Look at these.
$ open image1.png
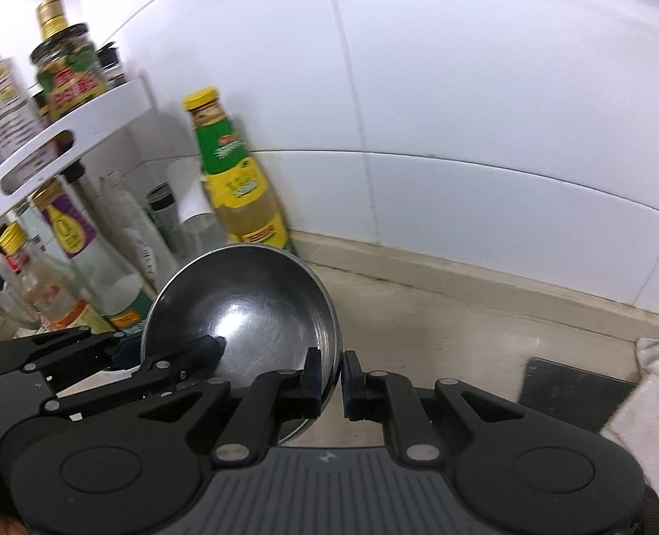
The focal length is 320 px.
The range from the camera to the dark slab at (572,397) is 24.1 cm.
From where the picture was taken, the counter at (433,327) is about 34.9 cm away.
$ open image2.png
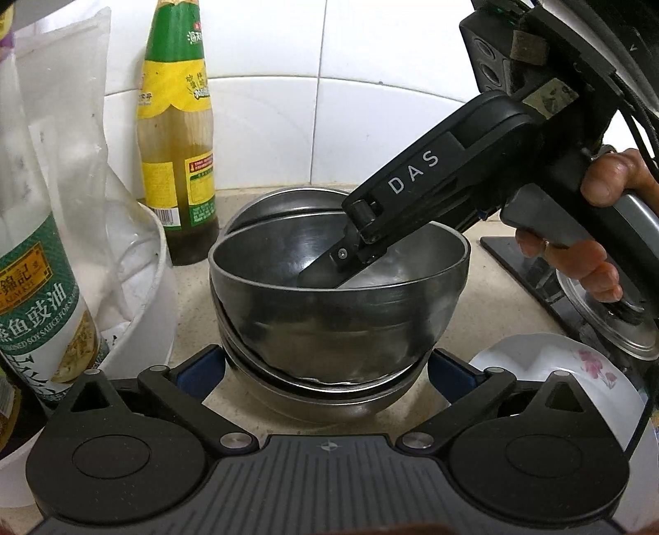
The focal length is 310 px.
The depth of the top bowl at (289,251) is 16.5 cm.
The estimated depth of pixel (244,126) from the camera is 28.2 cm.
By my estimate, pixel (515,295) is 28.0 cm from the camera.
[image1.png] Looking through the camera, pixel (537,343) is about 30.1 cm away.
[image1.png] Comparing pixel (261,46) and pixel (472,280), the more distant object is pixel (472,280).
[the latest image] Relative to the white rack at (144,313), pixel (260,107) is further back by 13.8 cm.
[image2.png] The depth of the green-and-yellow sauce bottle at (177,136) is 19.7 cm.
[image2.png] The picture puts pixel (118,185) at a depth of 21.2 cm.
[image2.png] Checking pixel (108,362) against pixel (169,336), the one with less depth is pixel (108,362).
